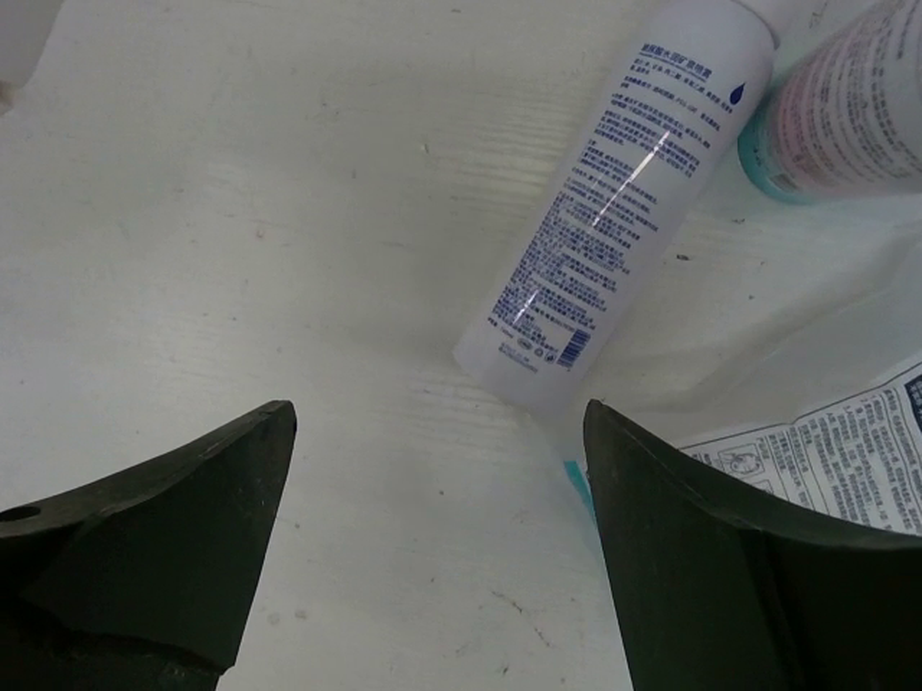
Vector, fingertips to the small white bottle, camera axes x right, y down, z forward, cm.
Answer: (8.5, -6.8, -3.6)
Locate the smooth white-blue tube relative to the gripper fingertips. Express the answer as x, y, z in cm on the camera axes x right, y down, z forward.
Answer: (5.2, -6.0, 1.2)
